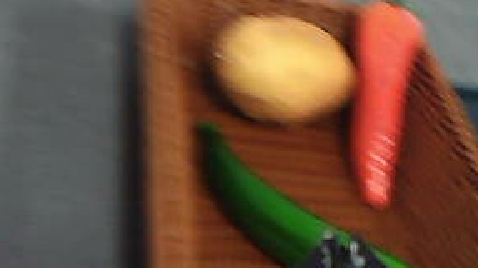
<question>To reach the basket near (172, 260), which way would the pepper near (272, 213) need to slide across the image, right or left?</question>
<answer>left</answer>
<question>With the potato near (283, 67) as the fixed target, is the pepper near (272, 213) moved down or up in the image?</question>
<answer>up</answer>
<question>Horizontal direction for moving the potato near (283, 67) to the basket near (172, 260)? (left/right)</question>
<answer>left</answer>
